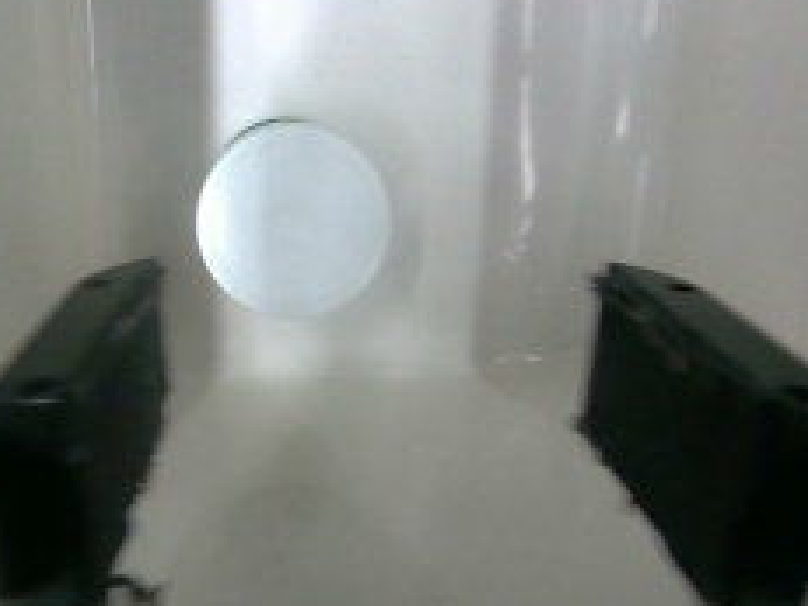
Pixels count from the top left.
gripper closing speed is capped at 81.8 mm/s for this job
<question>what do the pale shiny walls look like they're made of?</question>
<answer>they look like smooth, glossy plastic.</answer>
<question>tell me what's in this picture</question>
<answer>a flat white disc sits against the back of a pale, glossy enclosure, with two dark gripper fingers reaching in from the left and right.</answer>
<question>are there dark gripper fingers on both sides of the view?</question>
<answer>yes, there's one on the left and one on the right.</answer>
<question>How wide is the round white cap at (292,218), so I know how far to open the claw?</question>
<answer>4.3 centimetres</answer>
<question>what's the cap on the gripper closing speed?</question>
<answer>it's capped at 81.8 mm/s.</answer>
